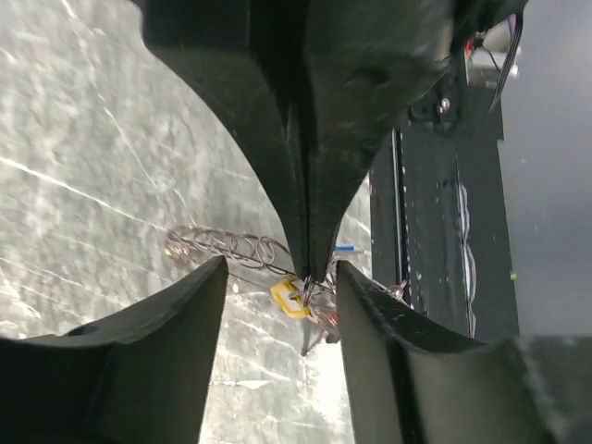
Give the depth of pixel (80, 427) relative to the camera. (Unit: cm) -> Approximately 5.4 centimetres.
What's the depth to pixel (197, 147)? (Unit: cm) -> Estimated at 35.5 centimetres.
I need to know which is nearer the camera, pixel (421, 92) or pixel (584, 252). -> Pixel (421, 92), by the look of it.
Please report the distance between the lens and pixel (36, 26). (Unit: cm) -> Depth: 35.2 centimetres.
